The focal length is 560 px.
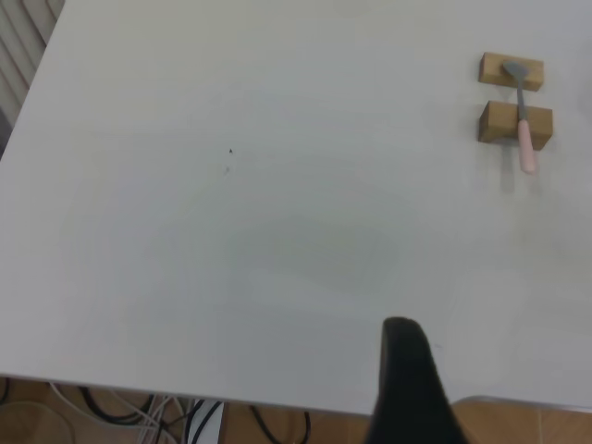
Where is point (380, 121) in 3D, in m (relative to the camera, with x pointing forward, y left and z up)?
(0.559, -0.077, 0.106)

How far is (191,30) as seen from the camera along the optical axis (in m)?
0.605

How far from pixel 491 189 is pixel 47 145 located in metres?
0.416

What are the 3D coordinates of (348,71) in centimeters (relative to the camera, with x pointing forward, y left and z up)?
(58.7, -4.8, 16.3)

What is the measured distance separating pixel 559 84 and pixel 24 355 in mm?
558

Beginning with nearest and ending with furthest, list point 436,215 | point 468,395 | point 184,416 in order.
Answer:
point 468,395 < point 436,215 < point 184,416

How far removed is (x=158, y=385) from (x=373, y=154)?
28.2 centimetres

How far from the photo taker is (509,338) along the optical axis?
46.7cm

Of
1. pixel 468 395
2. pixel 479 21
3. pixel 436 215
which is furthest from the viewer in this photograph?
pixel 479 21

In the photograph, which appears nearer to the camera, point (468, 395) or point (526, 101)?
point (468, 395)

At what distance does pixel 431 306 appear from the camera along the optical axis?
477mm

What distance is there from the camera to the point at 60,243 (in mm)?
491

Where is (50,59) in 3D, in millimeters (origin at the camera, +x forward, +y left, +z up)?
(582, 256, 172)

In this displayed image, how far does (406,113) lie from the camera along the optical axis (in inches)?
22.24

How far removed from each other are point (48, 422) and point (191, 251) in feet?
2.884

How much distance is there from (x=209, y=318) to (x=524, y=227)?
28.9 centimetres

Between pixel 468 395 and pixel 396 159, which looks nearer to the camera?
pixel 468 395

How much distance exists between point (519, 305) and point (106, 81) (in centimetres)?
44.3

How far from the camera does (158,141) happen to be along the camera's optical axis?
1.777 feet

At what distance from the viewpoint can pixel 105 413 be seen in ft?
3.856

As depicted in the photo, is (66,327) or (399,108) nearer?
(66,327)

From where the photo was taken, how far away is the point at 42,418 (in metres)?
1.169

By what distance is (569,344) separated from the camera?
46.6 cm
